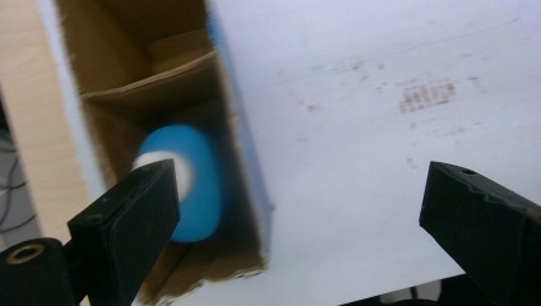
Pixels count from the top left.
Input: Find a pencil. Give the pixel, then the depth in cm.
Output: I can't tell, because I don't see any pencil.
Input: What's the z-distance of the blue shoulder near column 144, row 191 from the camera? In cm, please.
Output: I don't see the blue shoulder anywhere in the frame.
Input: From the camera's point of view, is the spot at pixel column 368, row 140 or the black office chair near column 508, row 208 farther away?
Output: I don't see a black office chair.
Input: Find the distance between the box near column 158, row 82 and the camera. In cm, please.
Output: 19.1cm
